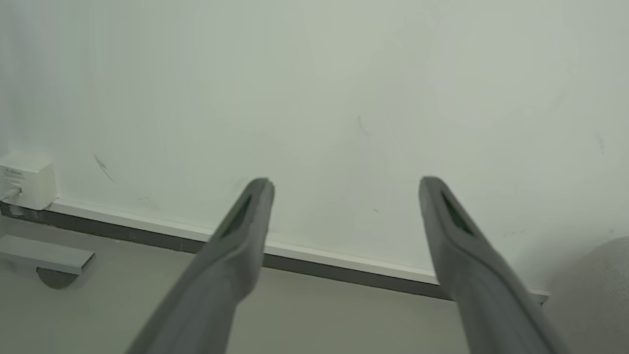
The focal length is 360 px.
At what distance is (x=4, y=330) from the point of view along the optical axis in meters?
0.592

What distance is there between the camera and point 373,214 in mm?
722

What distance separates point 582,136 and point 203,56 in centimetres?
67.7

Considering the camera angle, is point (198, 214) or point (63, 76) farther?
point (198, 214)

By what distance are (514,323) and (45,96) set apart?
80.9 centimetres

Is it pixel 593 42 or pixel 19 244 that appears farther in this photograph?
pixel 19 244

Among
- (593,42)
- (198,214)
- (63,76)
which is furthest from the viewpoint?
(198,214)

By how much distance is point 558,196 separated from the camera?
0.666 metres

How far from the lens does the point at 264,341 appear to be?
0.661 metres

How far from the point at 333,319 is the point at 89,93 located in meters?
0.624

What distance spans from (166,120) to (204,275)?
2.115ft

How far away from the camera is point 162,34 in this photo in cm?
58.6

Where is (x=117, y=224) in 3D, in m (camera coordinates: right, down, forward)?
(-0.410, 0.098, 0.768)

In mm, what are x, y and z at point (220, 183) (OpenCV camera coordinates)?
(-184, 12, 715)

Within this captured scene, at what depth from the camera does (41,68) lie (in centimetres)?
63.1

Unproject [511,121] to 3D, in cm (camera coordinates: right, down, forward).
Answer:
(34.6, -9.7, 60.2)

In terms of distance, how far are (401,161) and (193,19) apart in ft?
1.408

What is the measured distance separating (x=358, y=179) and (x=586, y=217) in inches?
18.48

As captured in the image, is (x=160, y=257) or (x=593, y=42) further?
(x=160, y=257)

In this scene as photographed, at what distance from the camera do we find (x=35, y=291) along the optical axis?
25.95 inches

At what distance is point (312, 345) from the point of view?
2.200ft

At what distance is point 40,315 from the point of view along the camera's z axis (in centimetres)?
62.5

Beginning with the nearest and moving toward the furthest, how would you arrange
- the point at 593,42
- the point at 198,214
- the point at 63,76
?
1. the point at 593,42
2. the point at 63,76
3. the point at 198,214
